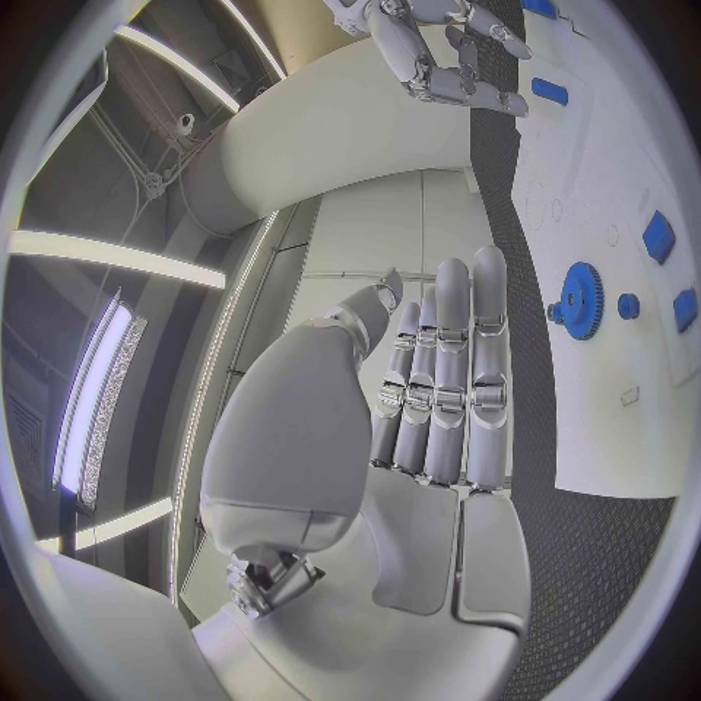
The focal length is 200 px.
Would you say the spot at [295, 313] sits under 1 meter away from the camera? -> nope
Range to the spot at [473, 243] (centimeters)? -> 110.9 centimeters
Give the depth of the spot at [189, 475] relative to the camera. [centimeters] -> 134.8 centimeters
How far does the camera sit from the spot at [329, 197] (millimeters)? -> 1701 millimeters
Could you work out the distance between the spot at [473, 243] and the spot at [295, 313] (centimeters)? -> 132.6 centimeters
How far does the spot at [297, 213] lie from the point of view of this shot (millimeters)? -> 2150 millimeters
